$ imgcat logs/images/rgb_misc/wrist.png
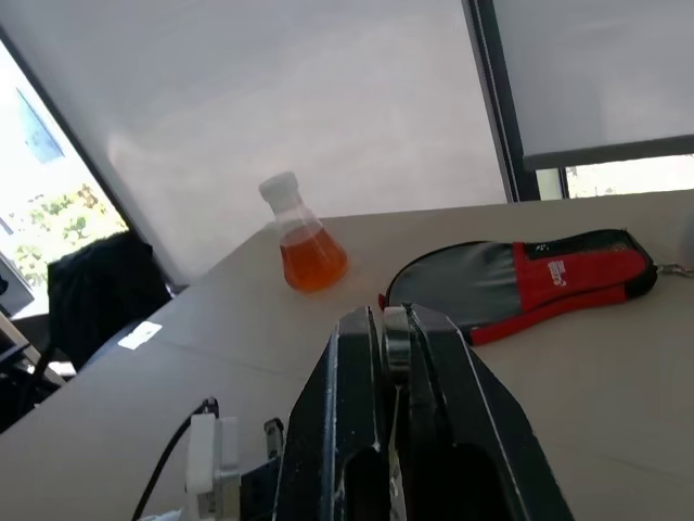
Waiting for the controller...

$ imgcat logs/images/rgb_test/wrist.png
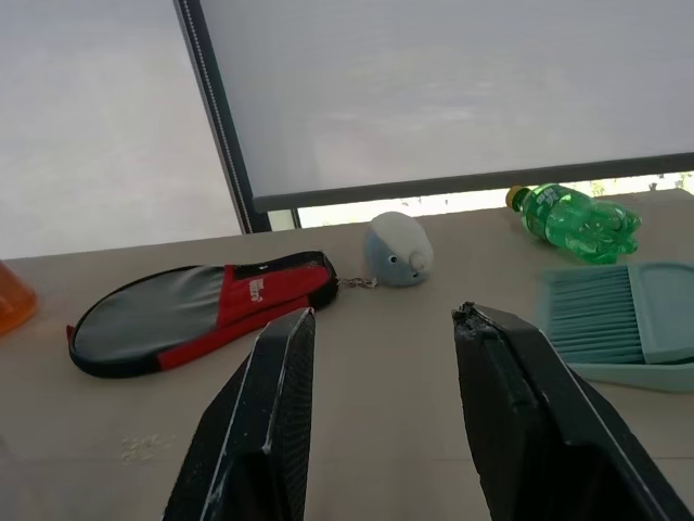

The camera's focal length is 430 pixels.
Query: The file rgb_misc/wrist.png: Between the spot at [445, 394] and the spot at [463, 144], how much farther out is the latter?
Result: approx. 780 millimeters
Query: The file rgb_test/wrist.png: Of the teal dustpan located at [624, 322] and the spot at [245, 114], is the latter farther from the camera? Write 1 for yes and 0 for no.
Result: 1
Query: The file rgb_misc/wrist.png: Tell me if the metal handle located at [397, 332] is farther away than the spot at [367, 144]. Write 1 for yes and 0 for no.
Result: 0
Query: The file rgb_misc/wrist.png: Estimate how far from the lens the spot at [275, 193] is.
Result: approx. 618 millimeters
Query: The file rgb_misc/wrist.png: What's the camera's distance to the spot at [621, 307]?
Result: approx. 394 millimeters
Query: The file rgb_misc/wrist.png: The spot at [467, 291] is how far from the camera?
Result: approx. 470 millimeters
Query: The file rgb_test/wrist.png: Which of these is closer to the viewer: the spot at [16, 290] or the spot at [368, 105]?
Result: the spot at [16, 290]
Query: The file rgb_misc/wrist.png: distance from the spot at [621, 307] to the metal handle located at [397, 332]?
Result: approx. 401 millimeters
